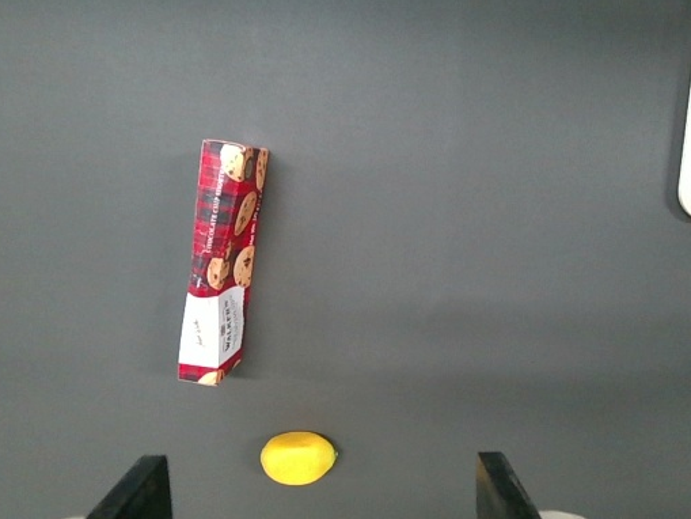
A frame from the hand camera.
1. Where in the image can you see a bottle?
no bottle visible
2. Estimate the camera's range to pixel (466,34). In cm, please. Digits only.
52.2
3. Where in the image do you see the fruit, and how far from the camera (in cm)?
(299,459), 55.2 cm
4. checking depth order, pixel (350,378) or the box nearer the camera?
box
5. Distance of pixel (254,484) from the lens (cm)? Digits only.
59.8
